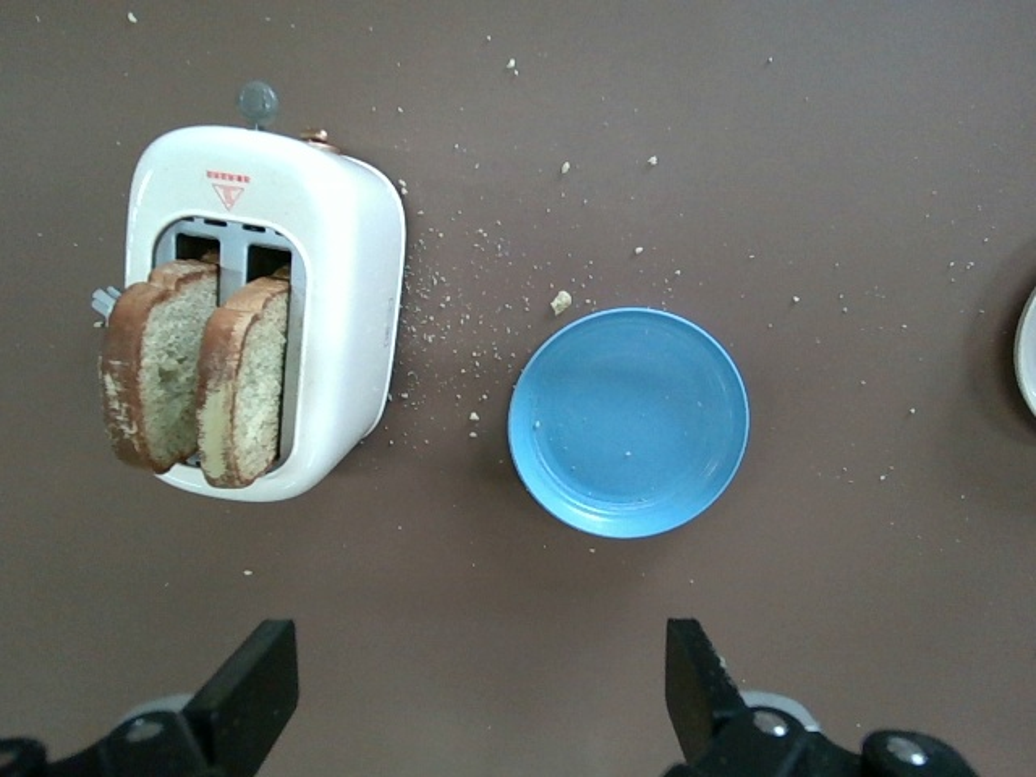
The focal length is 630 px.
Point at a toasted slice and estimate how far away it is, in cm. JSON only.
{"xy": [156, 322], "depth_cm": 30.8}
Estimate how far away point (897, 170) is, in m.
0.488
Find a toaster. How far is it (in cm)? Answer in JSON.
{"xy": [267, 201], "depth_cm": 34.3}
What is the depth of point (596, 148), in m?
0.486
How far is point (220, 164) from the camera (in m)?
0.338
